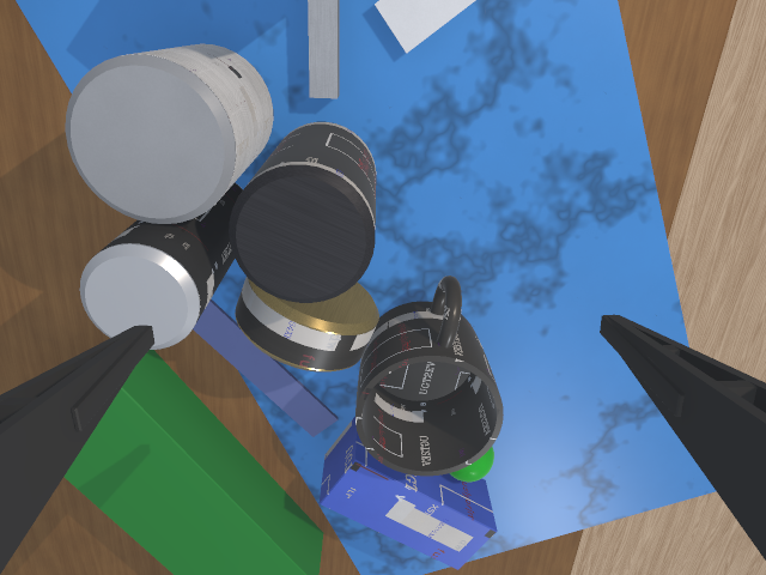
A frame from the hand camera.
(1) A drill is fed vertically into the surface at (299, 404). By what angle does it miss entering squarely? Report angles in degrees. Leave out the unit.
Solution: 0
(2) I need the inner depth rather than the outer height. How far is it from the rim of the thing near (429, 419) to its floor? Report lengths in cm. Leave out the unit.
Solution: 7.2
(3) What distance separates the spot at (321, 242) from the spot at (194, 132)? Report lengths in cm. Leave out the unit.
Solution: 7.2
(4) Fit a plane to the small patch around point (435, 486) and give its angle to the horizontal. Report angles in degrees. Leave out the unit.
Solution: 90
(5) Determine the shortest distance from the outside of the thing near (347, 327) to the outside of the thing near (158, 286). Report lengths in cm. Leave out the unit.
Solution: 1.0
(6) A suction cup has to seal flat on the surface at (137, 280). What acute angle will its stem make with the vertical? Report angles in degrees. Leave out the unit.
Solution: 0
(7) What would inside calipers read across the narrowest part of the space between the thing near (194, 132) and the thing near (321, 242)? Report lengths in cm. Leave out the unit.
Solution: 0.7
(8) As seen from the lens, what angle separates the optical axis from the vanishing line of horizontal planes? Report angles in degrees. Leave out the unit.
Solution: 65
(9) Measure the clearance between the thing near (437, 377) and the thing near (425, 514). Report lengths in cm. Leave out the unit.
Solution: 2.5
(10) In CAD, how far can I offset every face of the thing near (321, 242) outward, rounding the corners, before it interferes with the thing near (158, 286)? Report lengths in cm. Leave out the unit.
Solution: 1.8
